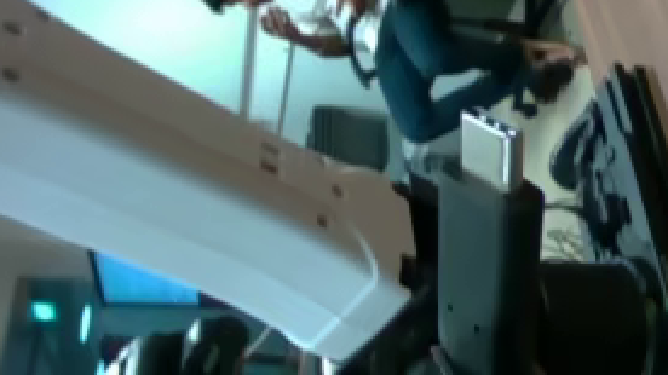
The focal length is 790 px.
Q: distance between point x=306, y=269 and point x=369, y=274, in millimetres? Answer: Roughly 22mm.
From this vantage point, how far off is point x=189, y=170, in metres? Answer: 0.268m, roughly.
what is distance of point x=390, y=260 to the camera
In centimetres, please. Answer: It's roughly 29.6cm from the lens.
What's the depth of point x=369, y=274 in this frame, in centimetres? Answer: I'd say 29.1cm.
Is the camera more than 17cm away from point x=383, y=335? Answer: yep
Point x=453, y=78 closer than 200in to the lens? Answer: yep
